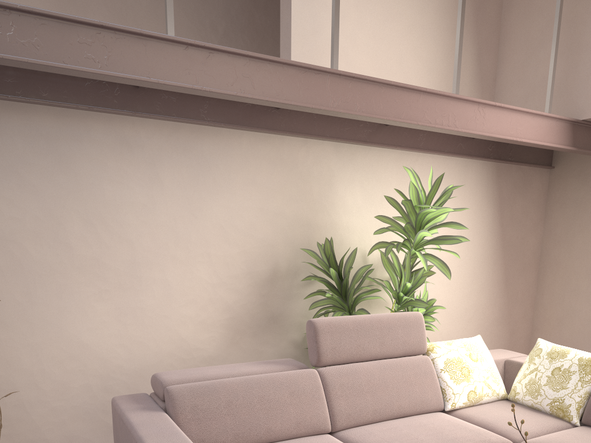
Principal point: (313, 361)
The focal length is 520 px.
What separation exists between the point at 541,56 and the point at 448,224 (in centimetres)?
183

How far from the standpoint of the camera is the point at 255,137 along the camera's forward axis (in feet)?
11.0

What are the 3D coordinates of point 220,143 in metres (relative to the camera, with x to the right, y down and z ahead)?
(-0.57, -1.35, 3.25)

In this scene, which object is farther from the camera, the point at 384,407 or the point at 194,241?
the point at 194,241

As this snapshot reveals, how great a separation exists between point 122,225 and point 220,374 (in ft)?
3.81

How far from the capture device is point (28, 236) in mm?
2836

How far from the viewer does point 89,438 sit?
126 inches

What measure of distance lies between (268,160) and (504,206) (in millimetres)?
2265

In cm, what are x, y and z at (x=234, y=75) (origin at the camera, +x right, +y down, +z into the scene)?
(-38, -137, 251)

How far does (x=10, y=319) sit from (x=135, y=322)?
67cm

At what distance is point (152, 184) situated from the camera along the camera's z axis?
309cm

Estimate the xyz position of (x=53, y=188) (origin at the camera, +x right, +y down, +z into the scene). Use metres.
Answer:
(-1.41, -0.94, 2.85)

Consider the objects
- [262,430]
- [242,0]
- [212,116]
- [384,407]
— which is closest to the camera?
[262,430]

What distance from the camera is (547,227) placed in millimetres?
4830

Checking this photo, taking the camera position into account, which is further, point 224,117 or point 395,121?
point 224,117

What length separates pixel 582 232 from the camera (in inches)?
179

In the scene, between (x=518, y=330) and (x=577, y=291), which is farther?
(x=518, y=330)

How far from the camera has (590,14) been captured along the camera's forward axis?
11.9 feet

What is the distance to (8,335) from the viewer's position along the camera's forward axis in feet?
9.46

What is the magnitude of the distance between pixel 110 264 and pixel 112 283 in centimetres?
11

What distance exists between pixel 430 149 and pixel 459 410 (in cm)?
213

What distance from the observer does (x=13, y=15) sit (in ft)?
6.73

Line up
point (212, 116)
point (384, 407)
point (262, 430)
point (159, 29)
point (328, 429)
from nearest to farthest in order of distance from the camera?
point (262, 430)
point (328, 429)
point (384, 407)
point (212, 116)
point (159, 29)
